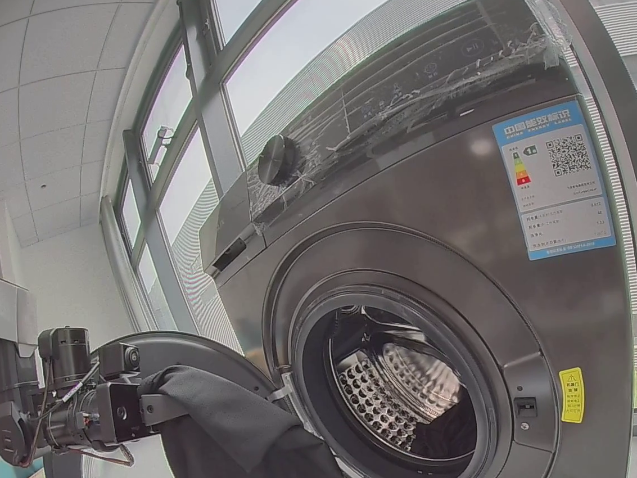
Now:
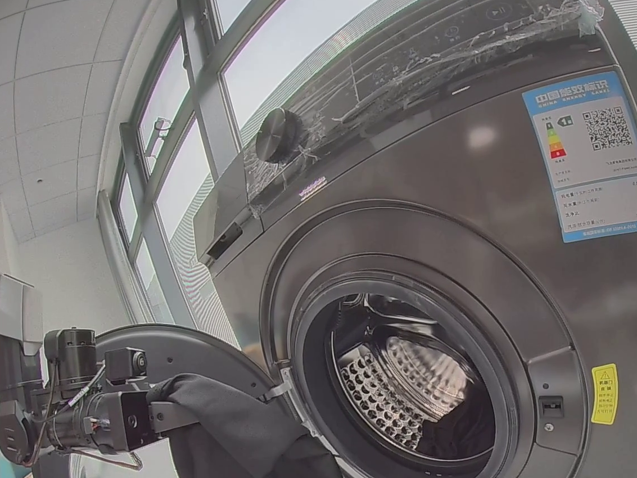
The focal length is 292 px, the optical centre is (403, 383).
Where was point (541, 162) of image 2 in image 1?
[509, 188]
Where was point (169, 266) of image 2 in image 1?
[171, 271]
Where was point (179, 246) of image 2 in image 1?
[180, 252]
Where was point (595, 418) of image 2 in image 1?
[565, 417]
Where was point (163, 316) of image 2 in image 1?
[165, 320]
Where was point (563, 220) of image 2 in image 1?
[528, 240]
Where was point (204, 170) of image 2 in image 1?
[206, 177]
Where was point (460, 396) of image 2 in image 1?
[454, 399]
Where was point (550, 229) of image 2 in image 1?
[517, 248]
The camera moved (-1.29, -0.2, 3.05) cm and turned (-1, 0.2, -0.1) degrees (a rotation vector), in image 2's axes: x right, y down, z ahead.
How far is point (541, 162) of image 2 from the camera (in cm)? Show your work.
Match in image 1: (509, 188)
Lens distortion: too large to triangulate
Depth: about 15.5 cm
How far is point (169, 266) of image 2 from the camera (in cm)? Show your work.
Match in image 1: (171, 271)
Lens distortion: too large to triangulate
Depth: about 195.8 cm
